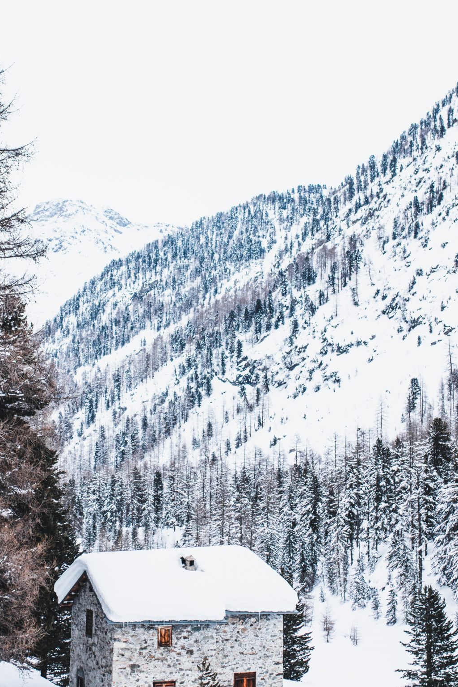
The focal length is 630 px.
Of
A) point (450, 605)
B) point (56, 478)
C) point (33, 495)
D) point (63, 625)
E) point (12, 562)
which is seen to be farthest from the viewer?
point (450, 605)

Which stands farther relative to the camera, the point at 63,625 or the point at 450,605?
the point at 450,605

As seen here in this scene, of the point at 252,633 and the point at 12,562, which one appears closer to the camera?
the point at 12,562

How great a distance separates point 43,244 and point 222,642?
51.1 feet

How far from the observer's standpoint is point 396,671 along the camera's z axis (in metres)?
43.6

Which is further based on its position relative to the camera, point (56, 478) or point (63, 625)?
point (63, 625)

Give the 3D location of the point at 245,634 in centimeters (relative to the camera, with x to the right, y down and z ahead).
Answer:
(57, 1027, 2274)

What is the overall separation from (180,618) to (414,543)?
49.7 metres

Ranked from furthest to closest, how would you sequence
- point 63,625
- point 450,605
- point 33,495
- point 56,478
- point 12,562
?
1. point 450,605
2. point 63,625
3. point 56,478
4. point 33,495
5. point 12,562

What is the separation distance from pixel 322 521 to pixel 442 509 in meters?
20.6

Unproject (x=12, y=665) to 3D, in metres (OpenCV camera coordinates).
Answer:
(-9.46, 14.05, 27.37)

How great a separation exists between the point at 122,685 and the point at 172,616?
8.53ft

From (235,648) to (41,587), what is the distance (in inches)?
289

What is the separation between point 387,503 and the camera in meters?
75.1

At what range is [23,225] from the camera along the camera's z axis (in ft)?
43.6

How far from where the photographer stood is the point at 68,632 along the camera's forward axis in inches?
1080

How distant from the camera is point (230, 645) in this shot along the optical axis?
22.4 m

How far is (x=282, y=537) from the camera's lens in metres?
80.7

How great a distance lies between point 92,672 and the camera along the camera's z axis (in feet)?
72.4

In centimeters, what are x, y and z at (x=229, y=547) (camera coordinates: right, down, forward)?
(-3, 814, 2554)

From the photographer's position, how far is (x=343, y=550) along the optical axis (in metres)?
75.9

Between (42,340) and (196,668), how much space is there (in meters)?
12.7

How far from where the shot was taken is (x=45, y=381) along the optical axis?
15822 millimetres
